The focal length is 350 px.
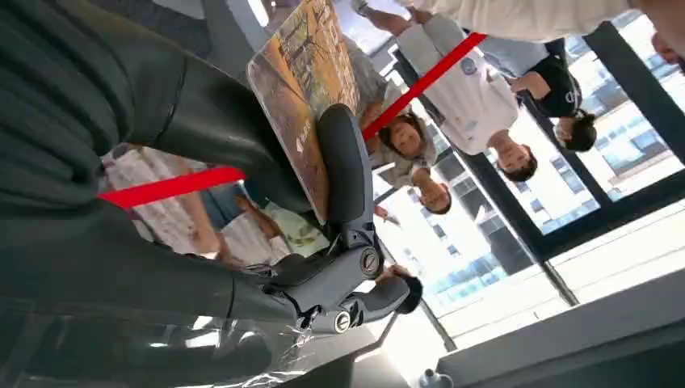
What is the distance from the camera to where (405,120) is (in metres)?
1.734

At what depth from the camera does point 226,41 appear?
1294 mm

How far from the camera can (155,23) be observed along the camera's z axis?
1464mm
